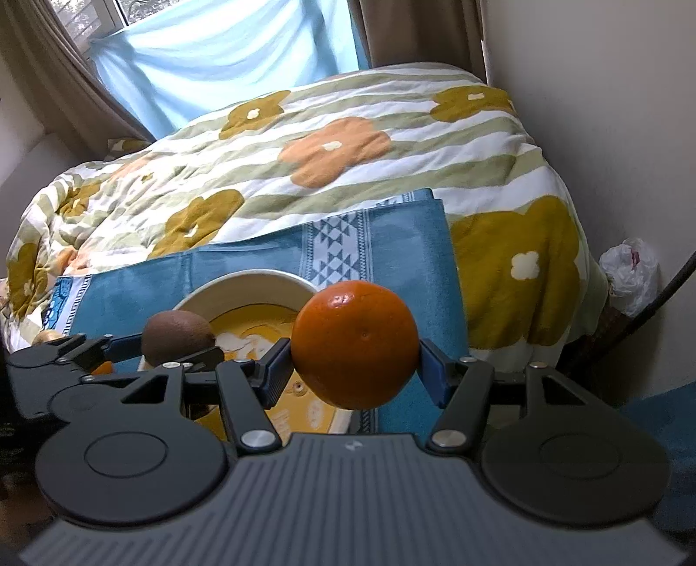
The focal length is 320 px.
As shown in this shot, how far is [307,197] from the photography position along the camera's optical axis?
70.9 centimetres

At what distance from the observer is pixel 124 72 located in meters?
1.147

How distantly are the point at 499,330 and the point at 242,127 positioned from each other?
1017 millimetres

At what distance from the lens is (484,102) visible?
73.6cm

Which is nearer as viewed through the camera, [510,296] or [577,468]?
[577,468]

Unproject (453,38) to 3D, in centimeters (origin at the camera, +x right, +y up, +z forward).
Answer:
(42.0, 94.0, 104.5)

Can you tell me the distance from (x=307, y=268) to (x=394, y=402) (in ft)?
0.516

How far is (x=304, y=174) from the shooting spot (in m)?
0.746

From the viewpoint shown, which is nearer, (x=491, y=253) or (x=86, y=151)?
(x=491, y=253)

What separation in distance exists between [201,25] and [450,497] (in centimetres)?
170.2

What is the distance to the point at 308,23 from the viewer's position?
114.6 cm

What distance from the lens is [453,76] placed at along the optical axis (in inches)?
36.73

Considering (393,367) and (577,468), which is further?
(393,367)

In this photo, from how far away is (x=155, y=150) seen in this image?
1.101 m

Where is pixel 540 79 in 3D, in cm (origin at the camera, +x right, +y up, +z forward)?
(55.7, 55.6, 72.2)

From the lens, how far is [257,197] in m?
0.733

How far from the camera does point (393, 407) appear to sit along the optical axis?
208 millimetres

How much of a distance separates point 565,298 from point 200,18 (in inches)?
66.54

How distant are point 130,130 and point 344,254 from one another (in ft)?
5.776

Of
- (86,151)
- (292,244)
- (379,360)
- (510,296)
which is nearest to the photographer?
(379,360)

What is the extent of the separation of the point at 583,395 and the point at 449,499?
0.051 meters

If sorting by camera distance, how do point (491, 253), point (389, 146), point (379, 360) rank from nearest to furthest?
point (379, 360) → point (491, 253) → point (389, 146)

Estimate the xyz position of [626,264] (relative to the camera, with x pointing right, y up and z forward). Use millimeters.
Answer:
(558, 7, 485)
